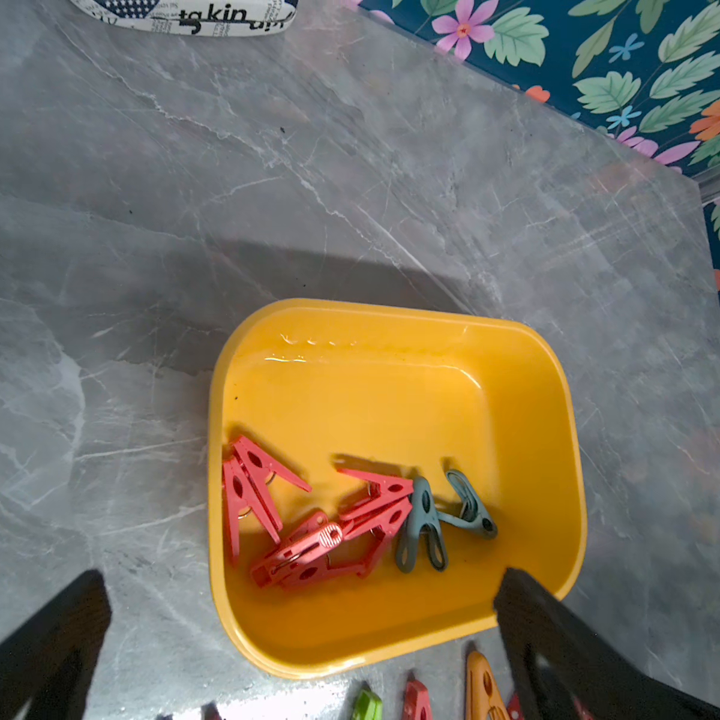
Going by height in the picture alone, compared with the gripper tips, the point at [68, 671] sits lower.
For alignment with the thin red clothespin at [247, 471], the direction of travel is left.
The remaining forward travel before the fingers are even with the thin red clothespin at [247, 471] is 11.6 cm.
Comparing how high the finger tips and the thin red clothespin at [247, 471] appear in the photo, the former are lower.
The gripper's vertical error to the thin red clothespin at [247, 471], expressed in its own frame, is 6.8 cm down.
